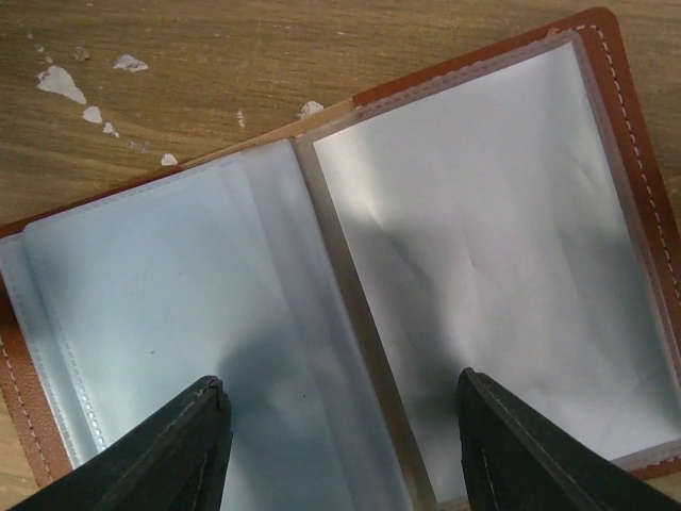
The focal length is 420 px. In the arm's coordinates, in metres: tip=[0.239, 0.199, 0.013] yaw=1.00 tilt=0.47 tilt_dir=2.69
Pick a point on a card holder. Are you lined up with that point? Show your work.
Card holder: pixel (644, 161)
Spot straight below the gripper: (345, 393)
Gap right in the picture ≈ 0.070 m
Gap up in the picture ≈ 0.054 m
Picture right, in the arm's axes = (cos(yaw), sin(yaw)) = (cos(1.00), sin(1.00)) = (0.540, 0.841)
Picture up, in the arm's axes = (-sin(yaw), cos(yaw)) = (-0.841, 0.540)
Move = gap right × picture right + gap up × picture up = 0.070 × (0.540, 0.841) + 0.054 × (-0.841, 0.540) = (-0.008, 0.088) m
Goal = tip + move = (0.239, 0.199) + (-0.008, 0.088) = (0.231, 0.287) m
Distance to move = √((-0.008)² + 0.088²) = 0.088 m
Lined up (within 0.02 m)? 0.088 ≥ 0.02, so no
